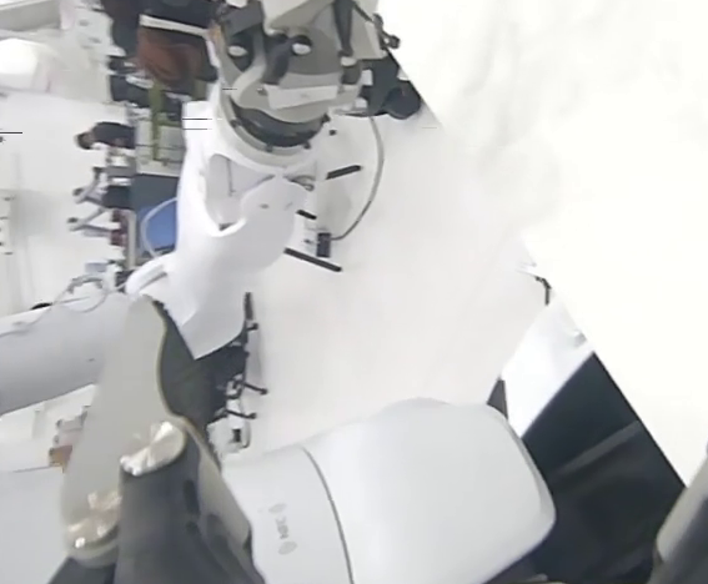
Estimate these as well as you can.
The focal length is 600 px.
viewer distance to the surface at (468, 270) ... 179.5 centimeters
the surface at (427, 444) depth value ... 51.2 centimeters
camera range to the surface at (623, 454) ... 73.6 centimeters
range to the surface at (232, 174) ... 44.3 centimeters
